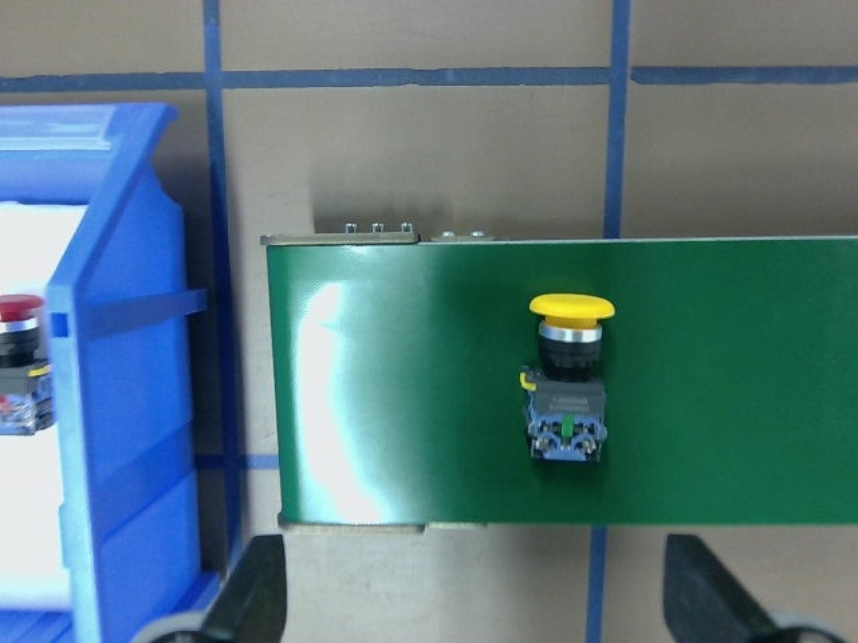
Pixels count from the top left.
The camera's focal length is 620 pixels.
The red cap at <16, 307>: how far above or below the gripper axis, as the wrist camera sees it? Answer in inches. A rough figure will do. Answer in JSON. Positive means up. -> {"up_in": 2}
Find the gripper displacement, left-right and up-down in the camera view, that aligns it with the yellow button at <573, 311>. Answer in inches. A rough figure will do. Answer in JSON. Use signs: + is left and up. -> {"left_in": -2, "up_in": 2}
If the hand keeps moving straight where it points, how far until the fingertips are level with the yellow button at <573, 311>? Answer in inches. A rough figure will do. Answer in JSON. -> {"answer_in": 6}
sideways move needed to align with the red cap at <16, 307>? Answer in inches. A rough figure will do. Answer in JSON. Count left as positive. -> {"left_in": 10}
Going 5 inches along the direction the fingers point: short of the red cap at <16, 307> still? Answer in JSON. -> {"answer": true}
